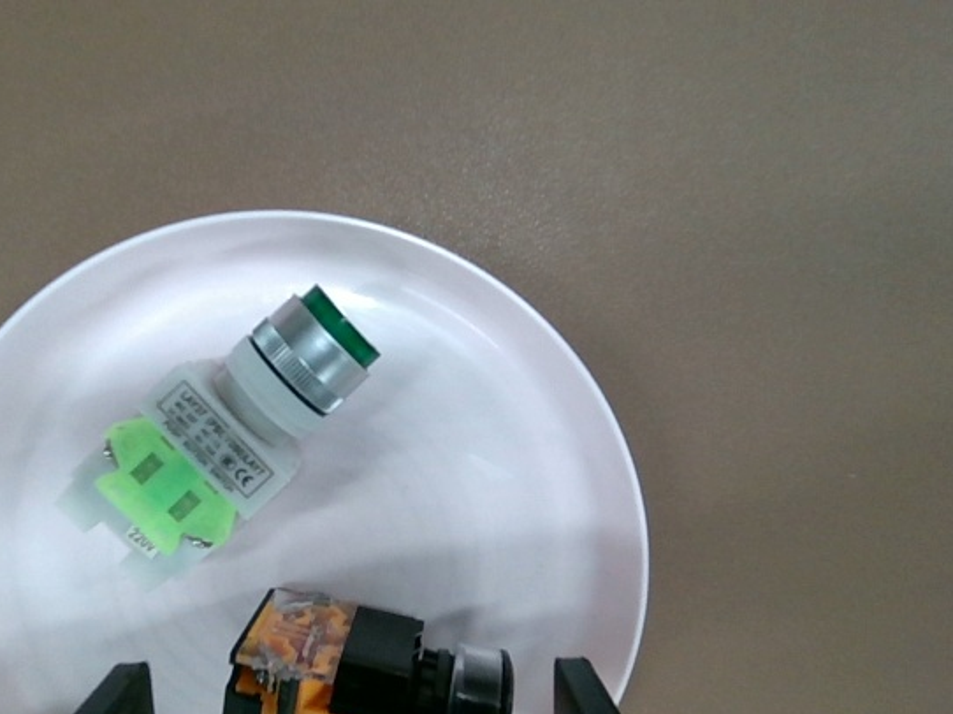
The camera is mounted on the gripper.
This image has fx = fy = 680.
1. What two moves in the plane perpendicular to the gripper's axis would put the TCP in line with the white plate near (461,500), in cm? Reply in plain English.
The in-plane displacement from the gripper axis to the white plate near (461,500) amounts to 2.8 cm right and 3.6 cm up.
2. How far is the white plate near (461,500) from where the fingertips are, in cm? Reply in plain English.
The gap between the jaw tips and the white plate is about 5.3 cm.
